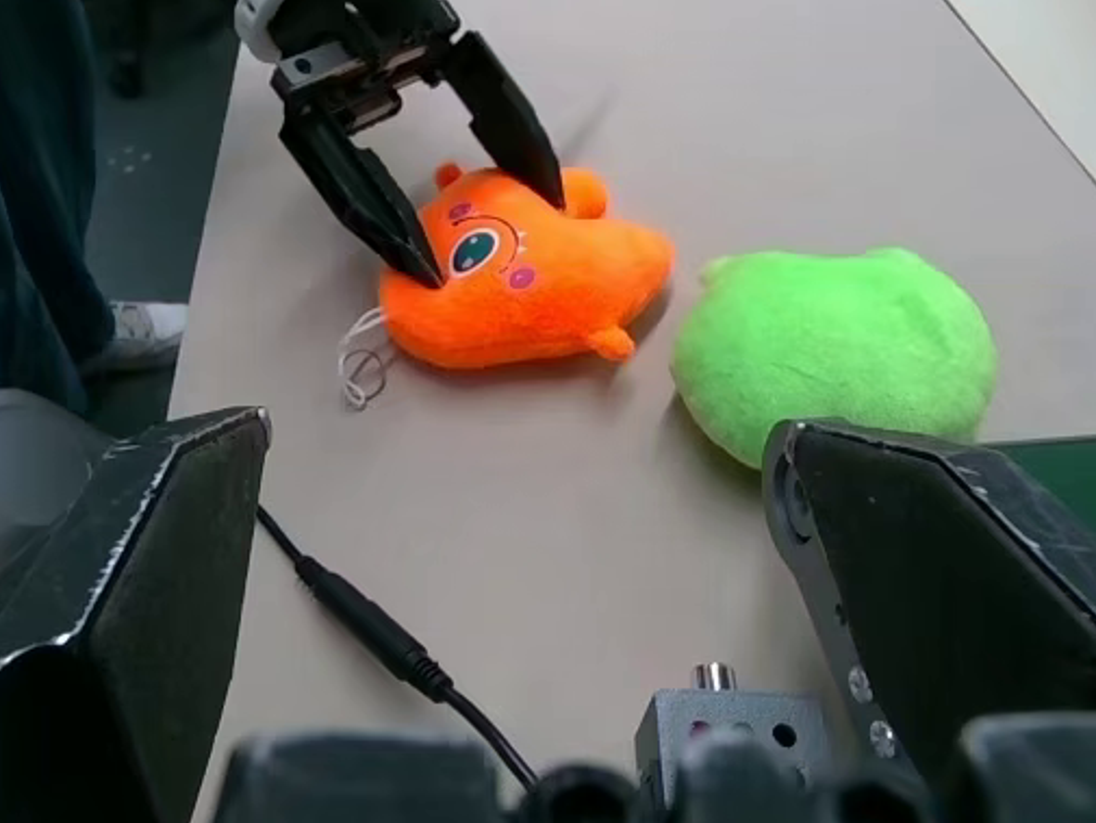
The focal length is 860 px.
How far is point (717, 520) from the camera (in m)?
0.27
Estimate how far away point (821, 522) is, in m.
0.10
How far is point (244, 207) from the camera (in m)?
0.36
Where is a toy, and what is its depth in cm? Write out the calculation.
Position in the image: (867, 339)
Endpoints: (671, 370), (988, 331)
Size in pixels = sqrt((988 - 671)^2 + (370 - 331)^2) = 319 px
Physical size ≈ 9.4 cm
Distance from the camera = focal length * physical size / size in pixels = 860 * 9.4 / 319 = 25.3 cm
